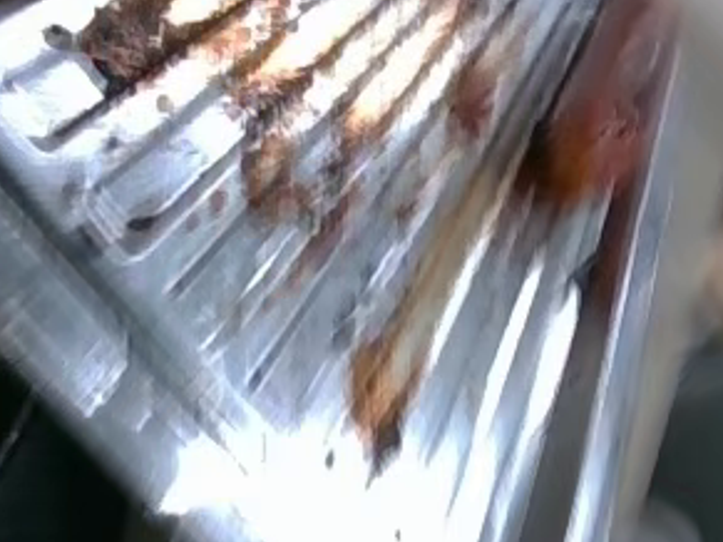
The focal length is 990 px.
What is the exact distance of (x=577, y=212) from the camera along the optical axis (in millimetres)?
182

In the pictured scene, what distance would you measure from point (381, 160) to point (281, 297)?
3.3cm

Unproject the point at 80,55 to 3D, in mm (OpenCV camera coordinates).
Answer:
(-32, -25, 114)

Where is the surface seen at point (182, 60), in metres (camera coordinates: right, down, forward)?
(-0.022, -0.027, 0.126)

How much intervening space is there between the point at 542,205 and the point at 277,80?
61 mm

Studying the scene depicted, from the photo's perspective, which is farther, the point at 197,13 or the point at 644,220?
the point at 644,220

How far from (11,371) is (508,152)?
115 millimetres

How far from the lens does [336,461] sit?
122 mm

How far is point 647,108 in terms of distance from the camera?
7.88 inches

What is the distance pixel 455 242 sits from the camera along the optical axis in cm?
15.5

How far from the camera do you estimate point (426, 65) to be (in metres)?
0.166

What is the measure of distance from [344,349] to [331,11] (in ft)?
0.179

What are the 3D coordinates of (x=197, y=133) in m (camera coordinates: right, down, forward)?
(-0.020, -0.017, 0.123)

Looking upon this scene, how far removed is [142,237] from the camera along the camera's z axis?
0.111m

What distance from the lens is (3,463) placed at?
0.068m

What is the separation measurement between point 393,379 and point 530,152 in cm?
6.5

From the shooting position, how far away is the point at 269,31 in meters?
0.139

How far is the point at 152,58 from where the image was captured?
0.400 feet

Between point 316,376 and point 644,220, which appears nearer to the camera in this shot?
point 316,376

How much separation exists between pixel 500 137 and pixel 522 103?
0.046 feet
